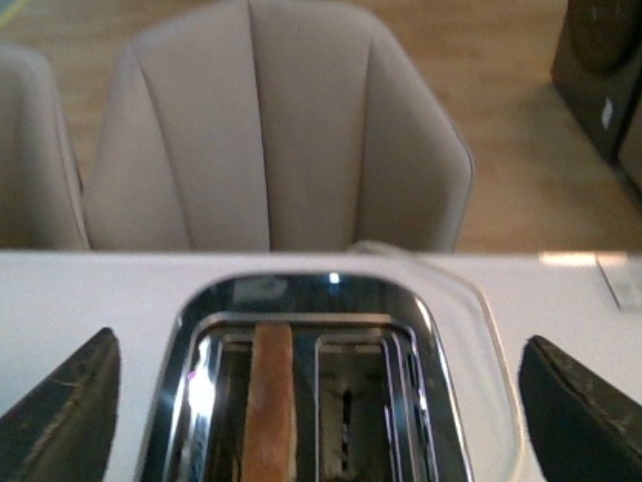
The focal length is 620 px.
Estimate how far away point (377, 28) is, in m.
0.817
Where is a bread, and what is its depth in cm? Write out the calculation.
Location: (270, 447)
Opposite edges: (244, 449), (293, 454)
Size in the image = √((293 − 244)² + (454 − 449)²) = 49 px
Real size ≈ 2.1 cm
Depth = focal length × real size ÷ size in the image = 620 × 2.1 ÷ 49 = 26.6 cm
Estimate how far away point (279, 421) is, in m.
0.263
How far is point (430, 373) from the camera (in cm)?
31.8
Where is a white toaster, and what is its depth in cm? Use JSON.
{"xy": [411, 316], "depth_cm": 34.6}
